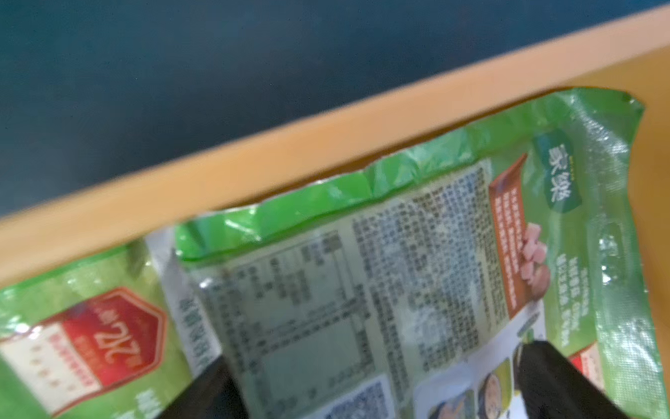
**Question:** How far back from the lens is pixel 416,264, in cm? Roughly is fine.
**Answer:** 8 centimetres

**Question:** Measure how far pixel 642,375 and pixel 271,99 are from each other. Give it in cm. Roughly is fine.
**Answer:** 15 centimetres

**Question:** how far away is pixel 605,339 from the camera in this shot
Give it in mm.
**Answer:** 107 millimetres

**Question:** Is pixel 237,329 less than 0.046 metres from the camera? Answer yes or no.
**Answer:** no

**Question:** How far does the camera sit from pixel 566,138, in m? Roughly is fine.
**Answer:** 0.09 metres

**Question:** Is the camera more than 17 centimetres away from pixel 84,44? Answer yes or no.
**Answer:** no

